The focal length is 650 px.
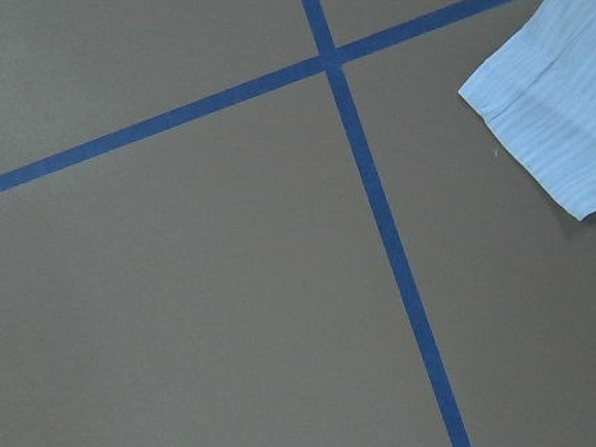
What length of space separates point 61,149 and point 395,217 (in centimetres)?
20.7

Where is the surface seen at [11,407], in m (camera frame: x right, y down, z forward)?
(-0.177, 0.114, 0.405)

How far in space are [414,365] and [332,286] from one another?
0.065 metres

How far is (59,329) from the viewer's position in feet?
1.318

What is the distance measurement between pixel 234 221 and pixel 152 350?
0.093m

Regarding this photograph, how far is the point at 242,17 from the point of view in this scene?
1.282 ft

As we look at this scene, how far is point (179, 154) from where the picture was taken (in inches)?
15.49

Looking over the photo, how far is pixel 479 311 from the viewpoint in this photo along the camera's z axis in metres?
0.359

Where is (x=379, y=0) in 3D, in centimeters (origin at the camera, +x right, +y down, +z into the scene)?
(4.7, -12.8, 37.7)

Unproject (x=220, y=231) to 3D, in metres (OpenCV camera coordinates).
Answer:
(-0.046, 0.005, 0.387)

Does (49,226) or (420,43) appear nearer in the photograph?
(420,43)

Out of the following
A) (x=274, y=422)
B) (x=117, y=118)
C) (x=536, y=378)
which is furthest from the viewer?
(x=117, y=118)

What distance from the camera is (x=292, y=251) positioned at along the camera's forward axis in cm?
37.9

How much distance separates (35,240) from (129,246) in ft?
0.200

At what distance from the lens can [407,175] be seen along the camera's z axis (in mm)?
369

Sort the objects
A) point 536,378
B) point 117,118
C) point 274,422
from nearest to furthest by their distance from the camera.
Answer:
point 536,378
point 274,422
point 117,118

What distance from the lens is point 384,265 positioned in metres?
0.369

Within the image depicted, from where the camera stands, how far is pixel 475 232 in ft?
1.186

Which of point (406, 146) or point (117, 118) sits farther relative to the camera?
point (117, 118)

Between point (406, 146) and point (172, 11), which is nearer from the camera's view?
point (406, 146)

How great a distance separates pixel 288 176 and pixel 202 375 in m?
0.129

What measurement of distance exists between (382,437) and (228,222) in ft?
0.507

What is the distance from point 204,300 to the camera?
38.7 centimetres
